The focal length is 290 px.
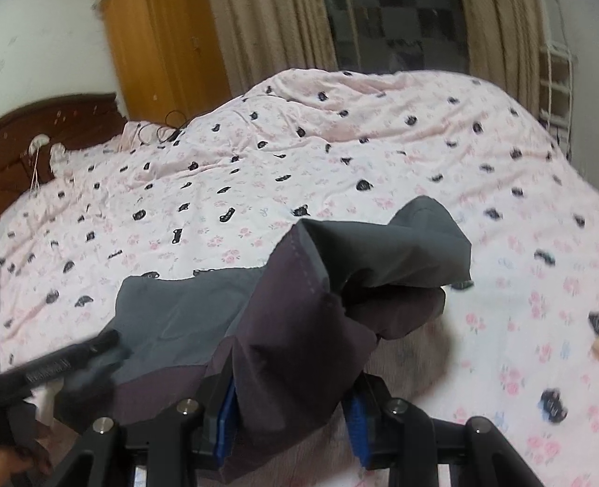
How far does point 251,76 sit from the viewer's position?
1.849 metres

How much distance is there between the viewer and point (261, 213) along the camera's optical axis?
1.467 feet

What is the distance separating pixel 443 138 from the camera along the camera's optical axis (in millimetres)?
586

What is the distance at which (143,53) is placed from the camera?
126.6cm

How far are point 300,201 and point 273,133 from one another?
0.416 m

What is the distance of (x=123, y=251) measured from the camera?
0.453m

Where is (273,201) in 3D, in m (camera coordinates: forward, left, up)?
(0.469, 0.042, 0.069)

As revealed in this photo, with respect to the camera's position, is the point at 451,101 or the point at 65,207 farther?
the point at 65,207

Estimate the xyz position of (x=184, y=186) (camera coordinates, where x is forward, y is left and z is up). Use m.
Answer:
(0.687, 0.288, 0.151)

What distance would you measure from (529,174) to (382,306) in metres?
0.567

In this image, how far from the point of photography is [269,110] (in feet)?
2.633

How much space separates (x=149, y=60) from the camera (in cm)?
129.3

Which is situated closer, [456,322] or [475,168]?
[456,322]

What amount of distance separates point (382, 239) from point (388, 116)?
678 millimetres

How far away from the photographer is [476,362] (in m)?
0.192

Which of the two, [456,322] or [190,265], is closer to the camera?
[456,322]

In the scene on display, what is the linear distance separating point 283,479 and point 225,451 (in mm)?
124
